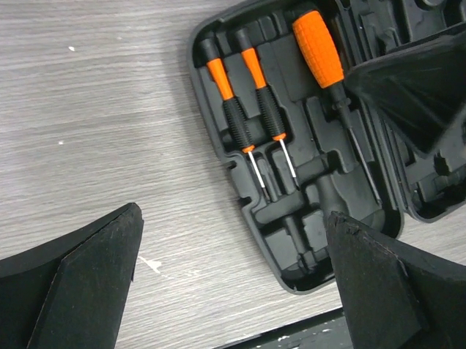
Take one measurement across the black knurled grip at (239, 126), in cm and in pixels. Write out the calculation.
Physical size ≈ 4.1 cm
Opposite edges: (230, 99), (246, 147)
Size in the image = sqrt((246 - 230)^2 + (147 - 99)^2) = 51 px
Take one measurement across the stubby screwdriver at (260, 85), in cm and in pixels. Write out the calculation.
Physical size ≈ 13.2 cm
Opposite edges: (242, 29), (293, 180)
Size in the image = sqrt((293 - 242)^2 + (180 - 29)^2) = 159 px
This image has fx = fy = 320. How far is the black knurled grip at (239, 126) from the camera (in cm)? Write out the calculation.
Depth = focal length * physical size / size in the image = 320 * 4.1 / 51 = 25.7 cm
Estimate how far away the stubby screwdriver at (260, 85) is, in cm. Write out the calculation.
Depth = focal length * physical size / size in the image = 320 * 13.2 / 159 = 26.6 cm
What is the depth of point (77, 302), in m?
0.09
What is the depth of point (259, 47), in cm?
25.7
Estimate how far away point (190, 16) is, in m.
0.26
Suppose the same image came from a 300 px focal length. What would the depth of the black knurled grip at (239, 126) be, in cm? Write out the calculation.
Depth = focal length * physical size / size in the image = 300 * 4.1 / 51 = 24.1 cm
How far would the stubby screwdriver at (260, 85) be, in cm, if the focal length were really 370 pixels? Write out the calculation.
Depth = focal length * physical size / size in the image = 370 * 13.2 / 159 = 30.7 cm
